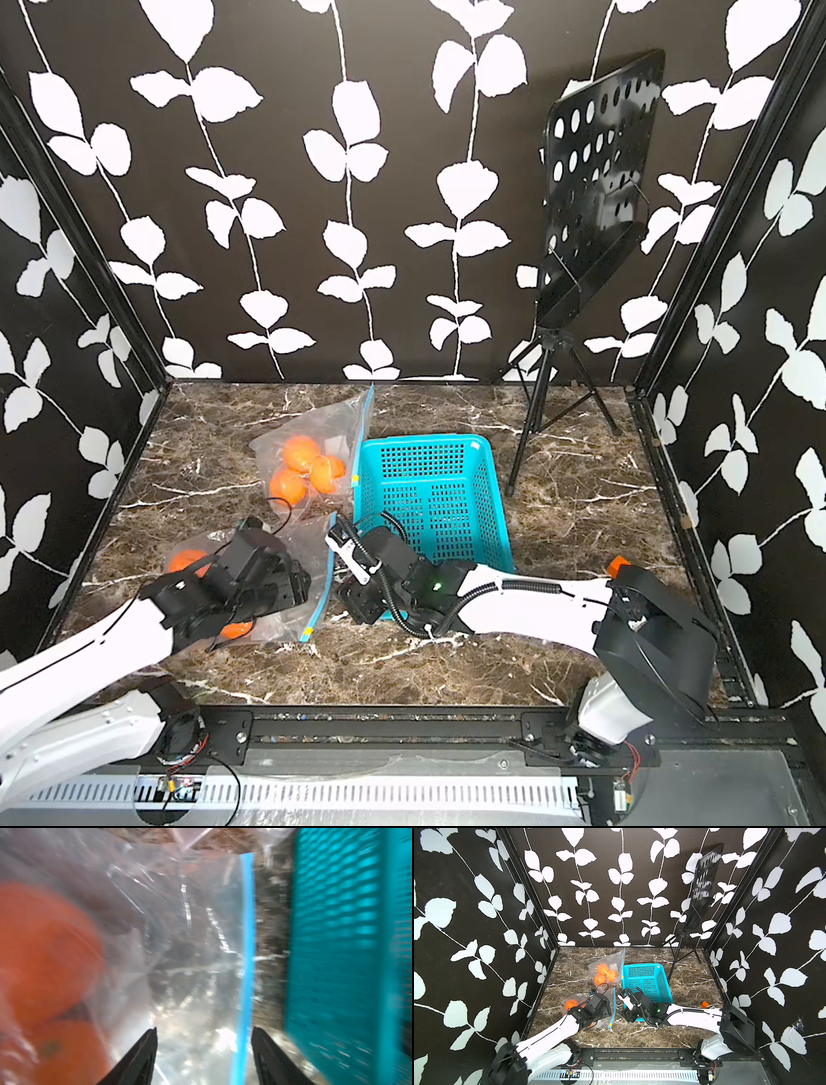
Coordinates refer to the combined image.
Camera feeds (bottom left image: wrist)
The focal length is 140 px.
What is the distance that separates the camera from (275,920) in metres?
0.20

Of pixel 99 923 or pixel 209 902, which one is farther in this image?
pixel 209 902

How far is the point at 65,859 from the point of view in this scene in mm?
125

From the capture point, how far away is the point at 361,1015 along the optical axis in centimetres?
11.0

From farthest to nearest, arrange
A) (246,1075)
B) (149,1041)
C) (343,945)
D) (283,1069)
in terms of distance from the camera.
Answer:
(246,1075) → (343,945) → (149,1041) → (283,1069)

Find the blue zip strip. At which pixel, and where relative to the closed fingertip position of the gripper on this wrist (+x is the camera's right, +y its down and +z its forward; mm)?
(246, 939), offset (55, -66, 87)

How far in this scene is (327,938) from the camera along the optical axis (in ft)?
0.47

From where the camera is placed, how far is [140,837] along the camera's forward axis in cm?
14.4

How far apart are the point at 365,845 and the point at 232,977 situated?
15.8cm

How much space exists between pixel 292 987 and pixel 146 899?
20.2 cm

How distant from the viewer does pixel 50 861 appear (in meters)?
0.12

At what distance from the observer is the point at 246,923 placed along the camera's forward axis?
0.18 metres

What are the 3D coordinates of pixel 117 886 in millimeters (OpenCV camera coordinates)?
(-80, -60, 137)

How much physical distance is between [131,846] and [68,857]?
2.15 inches

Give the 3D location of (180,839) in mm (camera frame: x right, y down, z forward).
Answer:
(-24, -115, 157)

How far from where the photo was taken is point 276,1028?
19.5 cm

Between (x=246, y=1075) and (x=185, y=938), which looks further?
(x=246, y=1075)

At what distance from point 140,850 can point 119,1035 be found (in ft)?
0.56
